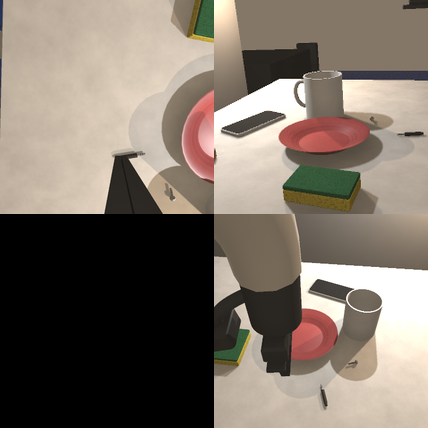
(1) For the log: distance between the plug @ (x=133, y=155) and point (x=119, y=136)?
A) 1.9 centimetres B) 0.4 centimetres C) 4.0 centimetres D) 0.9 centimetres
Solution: C
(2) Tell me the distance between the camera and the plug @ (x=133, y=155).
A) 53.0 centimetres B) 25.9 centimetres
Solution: B
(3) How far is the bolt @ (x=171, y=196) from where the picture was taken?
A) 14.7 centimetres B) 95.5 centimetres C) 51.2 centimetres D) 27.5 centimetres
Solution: D
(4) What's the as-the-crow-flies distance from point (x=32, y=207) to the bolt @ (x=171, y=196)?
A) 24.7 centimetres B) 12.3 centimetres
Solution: A
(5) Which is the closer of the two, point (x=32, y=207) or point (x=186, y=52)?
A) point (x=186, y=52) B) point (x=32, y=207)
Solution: A
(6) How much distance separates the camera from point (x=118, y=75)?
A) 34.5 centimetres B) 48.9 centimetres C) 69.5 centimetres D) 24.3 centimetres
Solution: D
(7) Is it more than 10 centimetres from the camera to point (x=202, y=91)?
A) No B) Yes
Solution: B
